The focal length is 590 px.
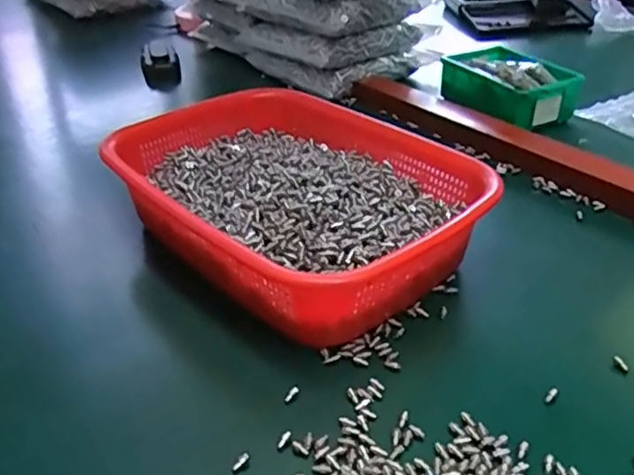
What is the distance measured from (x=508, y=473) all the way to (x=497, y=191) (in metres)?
0.186

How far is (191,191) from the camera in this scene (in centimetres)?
46.2

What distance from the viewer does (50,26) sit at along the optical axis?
46.20 inches

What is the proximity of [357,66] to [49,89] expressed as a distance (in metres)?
1.058

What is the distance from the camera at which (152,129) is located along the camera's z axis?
1.672 ft

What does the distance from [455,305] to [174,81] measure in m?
0.583

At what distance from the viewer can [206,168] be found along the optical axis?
19.66 inches

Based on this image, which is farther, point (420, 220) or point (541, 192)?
point (541, 192)

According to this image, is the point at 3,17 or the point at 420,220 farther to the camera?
the point at 3,17

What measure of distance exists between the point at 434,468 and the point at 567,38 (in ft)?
2.960

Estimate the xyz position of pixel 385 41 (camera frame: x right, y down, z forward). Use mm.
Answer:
(89, -256, 768)

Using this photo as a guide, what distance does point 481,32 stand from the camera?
99.5 cm

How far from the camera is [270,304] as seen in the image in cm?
37.9

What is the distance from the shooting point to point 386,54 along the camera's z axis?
2.556 feet

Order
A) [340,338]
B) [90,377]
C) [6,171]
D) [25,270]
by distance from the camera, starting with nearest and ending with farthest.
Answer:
[340,338]
[90,377]
[6,171]
[25,270]

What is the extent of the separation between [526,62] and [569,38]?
373 mm

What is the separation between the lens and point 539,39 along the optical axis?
0.982 m

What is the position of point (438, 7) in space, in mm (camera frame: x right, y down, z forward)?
(242, -459, 1177)

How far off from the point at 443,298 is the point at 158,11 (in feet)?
3.388

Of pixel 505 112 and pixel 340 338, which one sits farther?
pixel 505 112

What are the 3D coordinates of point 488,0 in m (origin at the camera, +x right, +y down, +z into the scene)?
(0.322, -0.446, 1.109)

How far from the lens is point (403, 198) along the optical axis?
458mm

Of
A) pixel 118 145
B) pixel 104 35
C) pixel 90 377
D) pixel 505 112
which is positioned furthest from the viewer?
pixel 104 35
